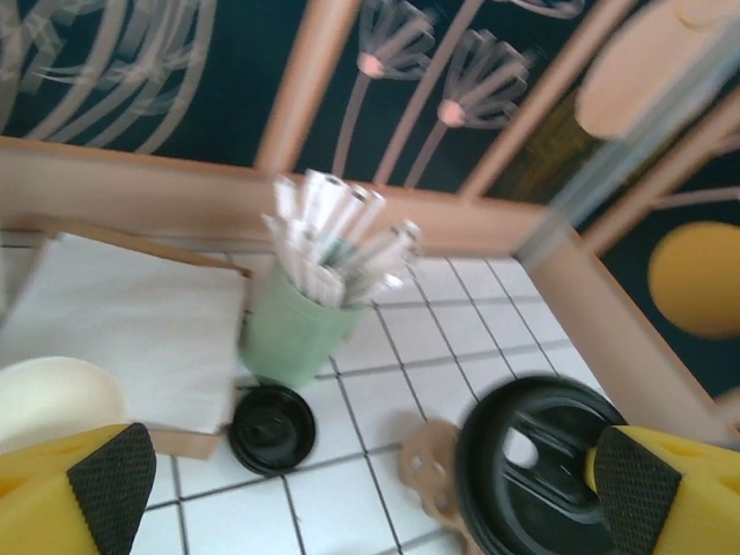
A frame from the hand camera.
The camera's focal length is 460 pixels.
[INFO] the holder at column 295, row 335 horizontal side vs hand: left
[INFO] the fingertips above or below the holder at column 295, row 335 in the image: below
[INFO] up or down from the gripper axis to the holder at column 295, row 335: down
